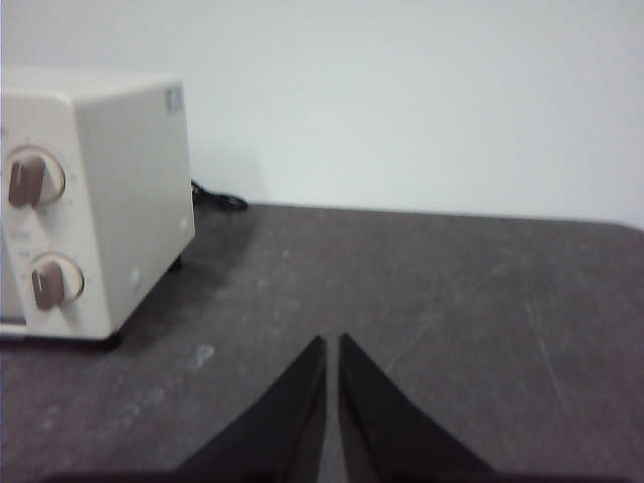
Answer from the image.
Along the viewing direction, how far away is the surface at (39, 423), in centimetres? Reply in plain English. I'd say 30 centimetres.
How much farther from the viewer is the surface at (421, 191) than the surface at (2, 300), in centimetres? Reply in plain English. It's 40 centimetres deeper.
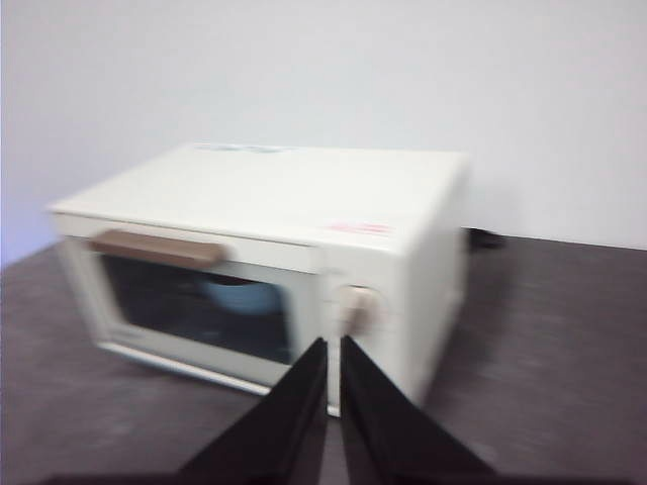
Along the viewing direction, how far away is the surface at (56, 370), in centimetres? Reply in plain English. I'd say 54 centimetres.
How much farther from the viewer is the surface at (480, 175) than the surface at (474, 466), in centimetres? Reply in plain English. It's 61 centimetres deeper.
